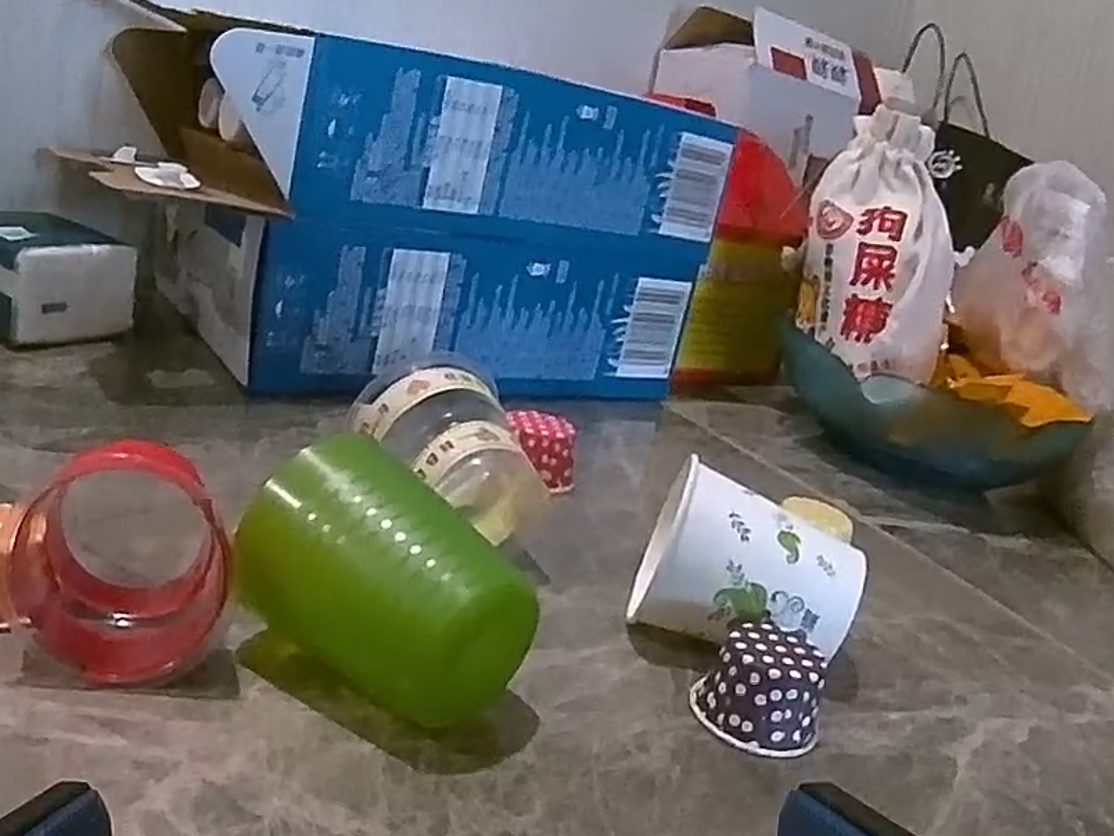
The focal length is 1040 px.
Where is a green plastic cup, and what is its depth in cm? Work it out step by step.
Location: (354, 556)
Opposite edges: (265, 487), (507, 683)
Size in pixels = √((507 − 265)² + (683 − 487)²) = 311 px
Real size ≈ 9.9 cm
Distance = focal length × real size / size in pixels = 1040 × 9.9 / 311 = 33.1 cm
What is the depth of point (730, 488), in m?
0.392
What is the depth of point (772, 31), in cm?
83.1
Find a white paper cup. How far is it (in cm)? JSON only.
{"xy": [730, 556], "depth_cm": 37.8}
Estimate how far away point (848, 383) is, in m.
0.631
